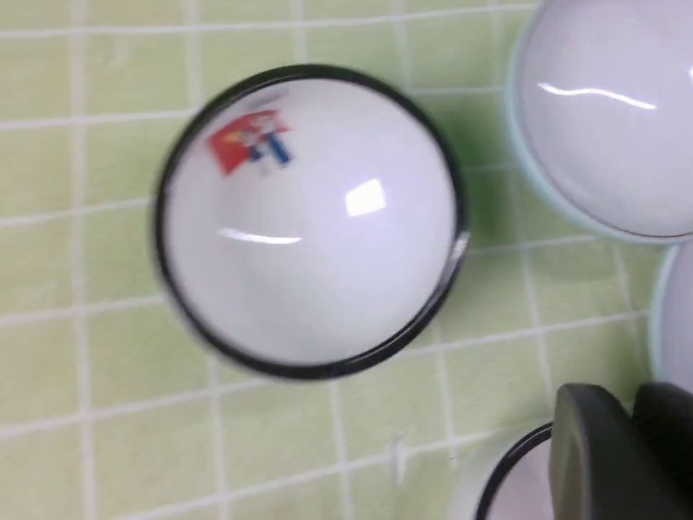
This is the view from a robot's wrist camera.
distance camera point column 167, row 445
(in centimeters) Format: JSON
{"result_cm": 25.4}
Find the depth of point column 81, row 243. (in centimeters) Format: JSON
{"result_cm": 26.4}
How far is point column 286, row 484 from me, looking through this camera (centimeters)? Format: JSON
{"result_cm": 25.9}
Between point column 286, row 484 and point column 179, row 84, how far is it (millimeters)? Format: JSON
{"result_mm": 174}
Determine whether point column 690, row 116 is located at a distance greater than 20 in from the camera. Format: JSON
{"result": false}
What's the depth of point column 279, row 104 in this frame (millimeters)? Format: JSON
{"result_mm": 250}
